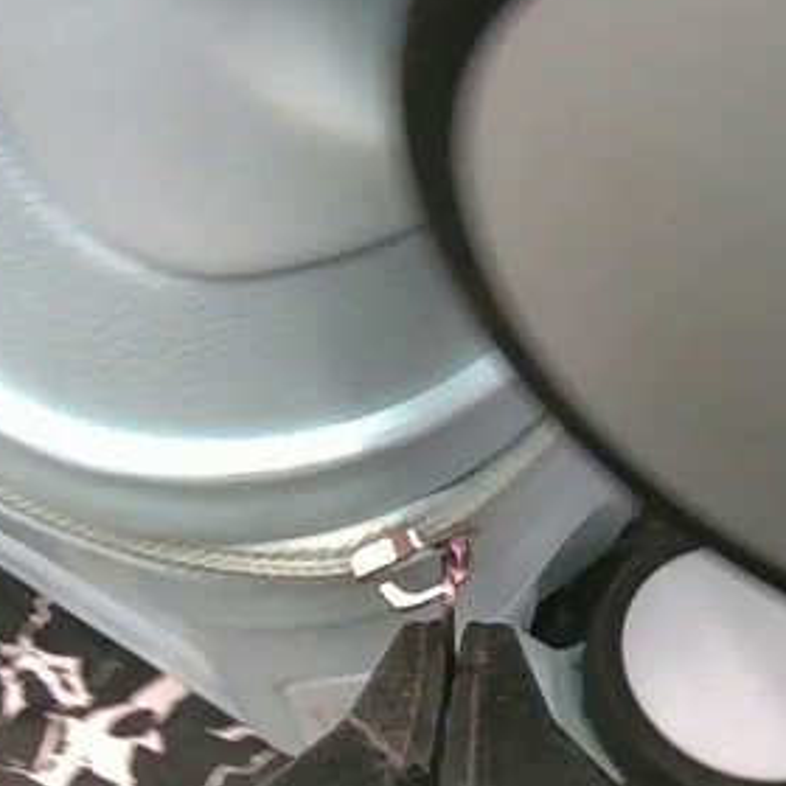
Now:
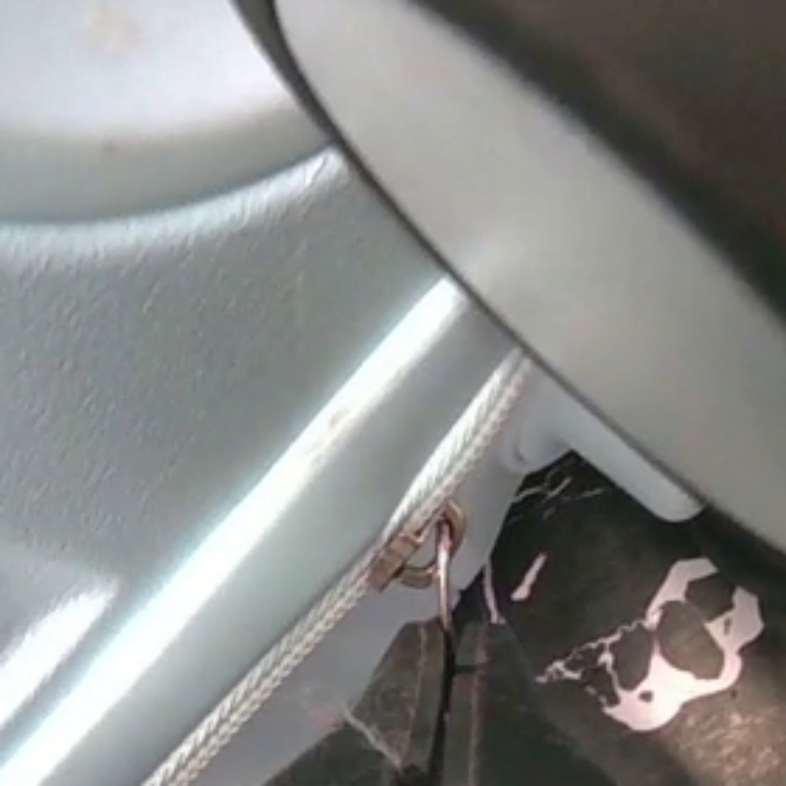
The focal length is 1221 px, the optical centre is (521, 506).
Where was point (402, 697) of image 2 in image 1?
on the gripper
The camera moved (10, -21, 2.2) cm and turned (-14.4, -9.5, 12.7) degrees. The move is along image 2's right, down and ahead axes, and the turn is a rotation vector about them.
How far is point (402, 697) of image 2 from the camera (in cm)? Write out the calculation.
In image 1: it moves with the camera, so can't triangulate
Estimated depth ≈ 11.4 cm
